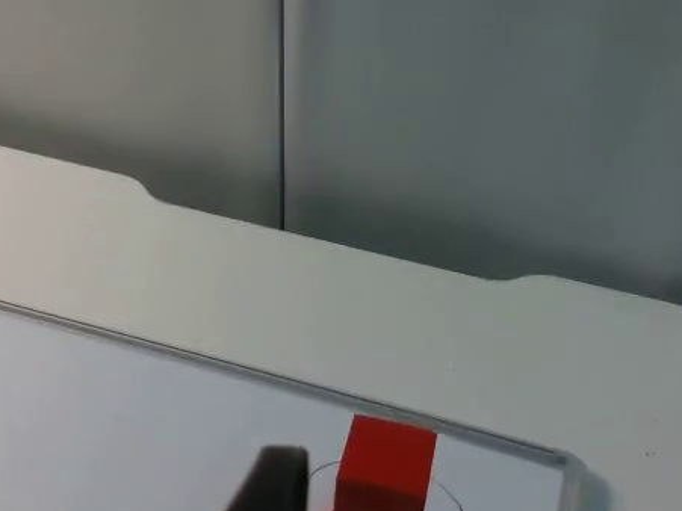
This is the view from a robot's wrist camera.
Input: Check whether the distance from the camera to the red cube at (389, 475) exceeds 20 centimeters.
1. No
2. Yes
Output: 2. Yes
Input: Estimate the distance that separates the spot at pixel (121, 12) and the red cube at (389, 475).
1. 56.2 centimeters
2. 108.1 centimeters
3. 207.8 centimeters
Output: 1. 56.2 centimeters
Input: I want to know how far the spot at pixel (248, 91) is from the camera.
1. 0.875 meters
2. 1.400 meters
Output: 1. 0.875 meters
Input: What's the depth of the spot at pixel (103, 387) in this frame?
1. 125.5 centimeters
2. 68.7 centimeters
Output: 2. 68.7 centimeters
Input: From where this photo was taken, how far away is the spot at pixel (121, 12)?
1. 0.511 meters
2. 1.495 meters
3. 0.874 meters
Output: 3. 0.874 meters
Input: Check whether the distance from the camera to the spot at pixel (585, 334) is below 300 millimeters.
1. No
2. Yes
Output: 1. No
